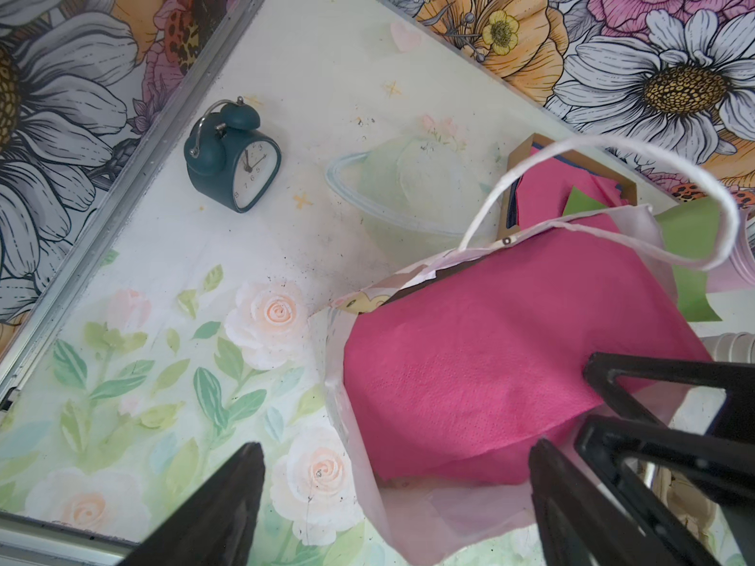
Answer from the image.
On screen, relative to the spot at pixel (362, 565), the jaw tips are higher.
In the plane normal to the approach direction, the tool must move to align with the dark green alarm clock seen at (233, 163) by 15.9 cm to the left and 4.0 cm up.
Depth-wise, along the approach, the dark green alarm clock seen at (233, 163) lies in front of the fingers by 26.0 cm.
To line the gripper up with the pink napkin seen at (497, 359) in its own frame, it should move 6.0 cm to the right and 4.3 cm down.
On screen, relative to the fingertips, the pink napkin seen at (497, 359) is higher.
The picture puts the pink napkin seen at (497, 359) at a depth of 19.8 cm.
